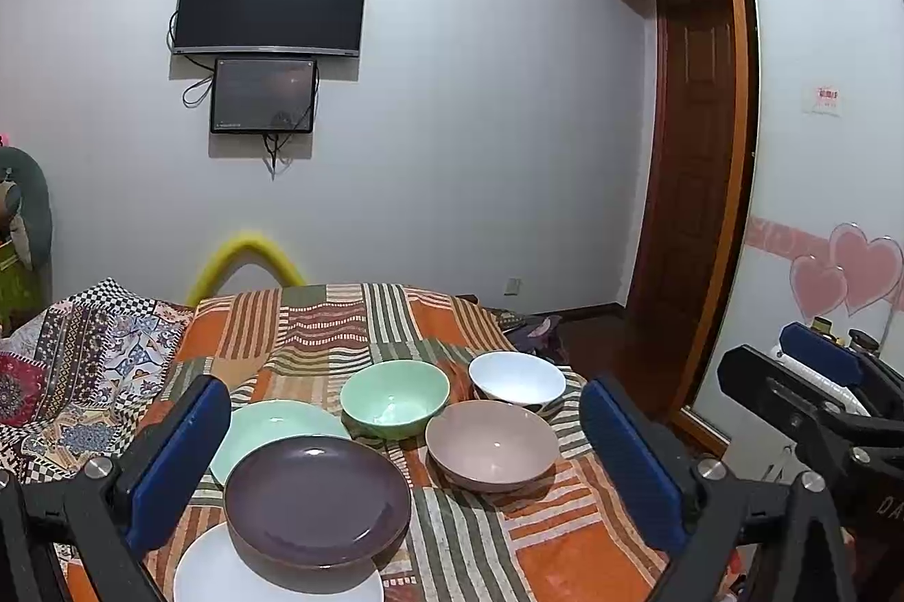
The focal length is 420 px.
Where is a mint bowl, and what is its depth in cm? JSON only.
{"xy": [396, 398], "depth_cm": 57.3}
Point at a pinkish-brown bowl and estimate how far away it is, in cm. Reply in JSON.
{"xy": [492, 446], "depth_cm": 48.5}
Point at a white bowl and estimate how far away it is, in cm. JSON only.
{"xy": [516, 377], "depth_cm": 62.5}
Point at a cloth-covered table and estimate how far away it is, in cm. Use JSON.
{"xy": [509, 583], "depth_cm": 30.7}
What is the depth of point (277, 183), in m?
1.594
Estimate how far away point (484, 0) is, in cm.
164.7
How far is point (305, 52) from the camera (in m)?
1.427
